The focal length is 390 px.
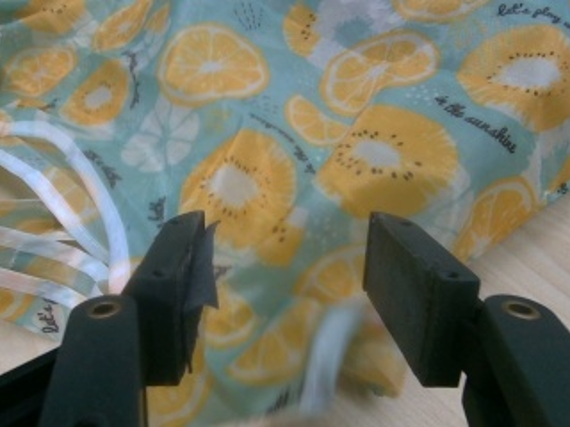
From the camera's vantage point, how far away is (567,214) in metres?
0.178

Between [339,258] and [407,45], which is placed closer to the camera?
[339,258]

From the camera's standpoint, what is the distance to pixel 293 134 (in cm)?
15.5

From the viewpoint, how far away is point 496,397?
6.4cm

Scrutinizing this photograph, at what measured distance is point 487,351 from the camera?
0.212 feet

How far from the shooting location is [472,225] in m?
0.136

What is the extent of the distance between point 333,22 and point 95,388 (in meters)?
0.183

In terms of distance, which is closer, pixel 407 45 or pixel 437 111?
pixel 437 111

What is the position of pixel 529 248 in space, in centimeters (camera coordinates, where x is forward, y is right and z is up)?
(16.9, 10.1, -1.4)

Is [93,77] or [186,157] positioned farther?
[93,77]

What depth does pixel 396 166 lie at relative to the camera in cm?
13.1

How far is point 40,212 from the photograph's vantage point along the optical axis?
0.154m

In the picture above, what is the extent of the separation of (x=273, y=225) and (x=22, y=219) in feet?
0.360

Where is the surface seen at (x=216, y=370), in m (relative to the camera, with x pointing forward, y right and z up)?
(0.104, -0.019, -0.043)

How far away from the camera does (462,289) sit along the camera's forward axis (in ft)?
0.234

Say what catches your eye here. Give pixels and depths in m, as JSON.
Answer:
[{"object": "fabric", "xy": [248, 187], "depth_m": 0.142}]

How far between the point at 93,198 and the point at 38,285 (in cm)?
3.9

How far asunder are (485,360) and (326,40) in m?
0.158
